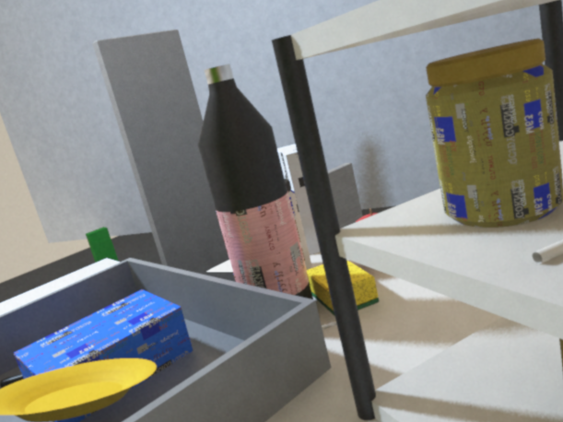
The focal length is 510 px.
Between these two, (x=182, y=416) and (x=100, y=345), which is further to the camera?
(x=100, y=345)

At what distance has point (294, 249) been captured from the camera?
0.59 meters

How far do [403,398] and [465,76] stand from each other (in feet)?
0.85

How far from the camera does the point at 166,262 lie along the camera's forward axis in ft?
8.19

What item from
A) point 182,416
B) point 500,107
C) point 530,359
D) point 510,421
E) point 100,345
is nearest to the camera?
point 500,107

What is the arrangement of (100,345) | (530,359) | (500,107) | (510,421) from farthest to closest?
(100,345) → (530,359) → (510,421) → (500,107)

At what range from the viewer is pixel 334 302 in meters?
0.40

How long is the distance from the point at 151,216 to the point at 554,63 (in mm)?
2164

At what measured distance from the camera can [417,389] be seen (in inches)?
16.44

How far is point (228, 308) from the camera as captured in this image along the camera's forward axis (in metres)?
0.59

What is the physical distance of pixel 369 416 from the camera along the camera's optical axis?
16.53 inches

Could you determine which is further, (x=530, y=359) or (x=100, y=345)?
(x=100, y=345)

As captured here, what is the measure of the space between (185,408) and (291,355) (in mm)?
113

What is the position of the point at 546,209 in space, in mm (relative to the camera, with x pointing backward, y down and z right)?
(-310, -1, 163)

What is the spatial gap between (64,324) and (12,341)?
2.62 inches

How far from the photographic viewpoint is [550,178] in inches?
12.11

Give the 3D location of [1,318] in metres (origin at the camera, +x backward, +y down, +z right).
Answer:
(-0.660, 0.139, -0.363)

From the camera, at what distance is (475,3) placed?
0.21 m

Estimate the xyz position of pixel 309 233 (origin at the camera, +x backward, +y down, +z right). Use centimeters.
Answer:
(-82.0, 3.7, 4.5)

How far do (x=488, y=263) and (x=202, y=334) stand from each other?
43.9 centimetres

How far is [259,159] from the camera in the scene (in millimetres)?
553

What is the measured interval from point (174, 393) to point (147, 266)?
1.175 ft
